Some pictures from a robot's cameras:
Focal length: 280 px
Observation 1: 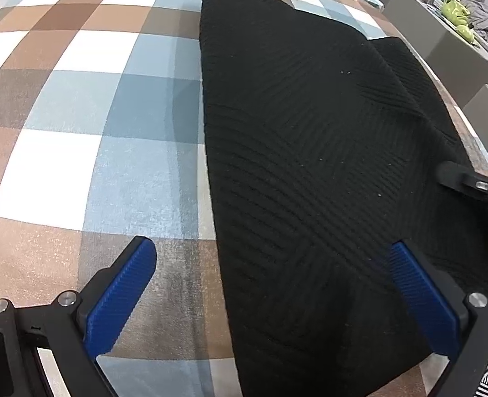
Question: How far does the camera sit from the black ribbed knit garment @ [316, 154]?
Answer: The camera is 14.2 cm from the black ribbed knit garment @ [316, 154].

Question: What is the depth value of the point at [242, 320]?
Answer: That's 10.1 cm.

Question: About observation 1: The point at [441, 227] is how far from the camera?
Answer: Around 15.3 cm.

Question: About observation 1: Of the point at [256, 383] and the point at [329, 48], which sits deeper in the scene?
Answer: The point at [329, 48], it's more distant.

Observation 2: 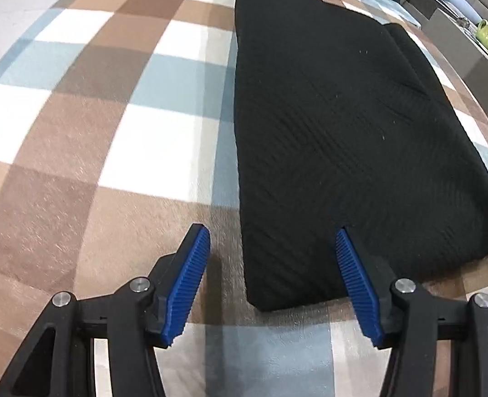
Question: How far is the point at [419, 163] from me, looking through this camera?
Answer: The camera is 17.7 cm from the point at [419, 163].

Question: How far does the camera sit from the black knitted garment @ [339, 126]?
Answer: Estimated at 16.8 cm.

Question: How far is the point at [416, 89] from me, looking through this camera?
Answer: Looks like 21.8 cm.

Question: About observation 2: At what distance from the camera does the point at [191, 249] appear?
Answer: Around 9.6 cm.

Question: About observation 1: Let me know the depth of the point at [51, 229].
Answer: That's 12.0 cm.

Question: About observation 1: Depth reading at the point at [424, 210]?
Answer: It's roughly 15.5 cm from the lens.

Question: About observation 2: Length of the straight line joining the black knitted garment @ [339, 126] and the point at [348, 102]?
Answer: Somewhere around 3.0 cm.

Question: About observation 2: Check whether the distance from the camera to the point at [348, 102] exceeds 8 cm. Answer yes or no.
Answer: Yes

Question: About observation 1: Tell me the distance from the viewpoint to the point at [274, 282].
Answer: 10.7 cm.

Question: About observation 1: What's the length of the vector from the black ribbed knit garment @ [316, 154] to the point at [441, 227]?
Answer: ~10.3 cm

